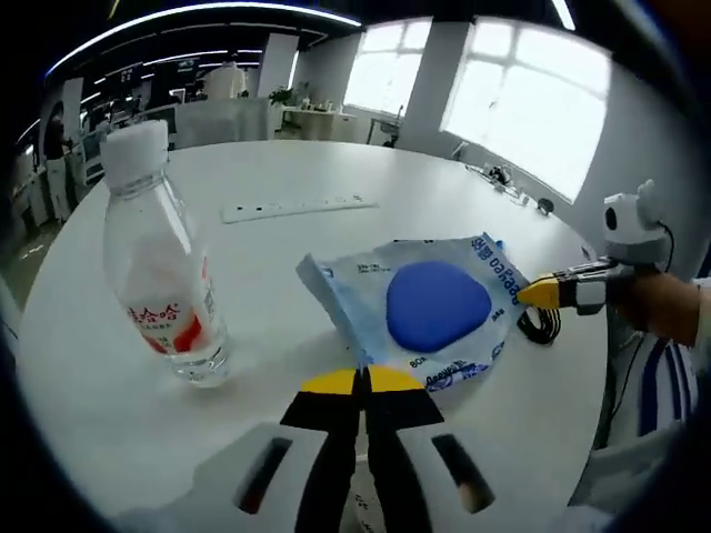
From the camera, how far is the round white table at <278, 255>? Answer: 27.7 centimeters
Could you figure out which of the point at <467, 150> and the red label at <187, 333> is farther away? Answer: the point at <467, 150>
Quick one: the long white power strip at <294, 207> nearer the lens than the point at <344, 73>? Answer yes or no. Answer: yes
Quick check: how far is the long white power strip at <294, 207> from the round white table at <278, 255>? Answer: 13.5 centimeters
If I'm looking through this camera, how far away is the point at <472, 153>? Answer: 210.7 centimeters
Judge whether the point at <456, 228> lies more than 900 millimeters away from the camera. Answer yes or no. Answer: no
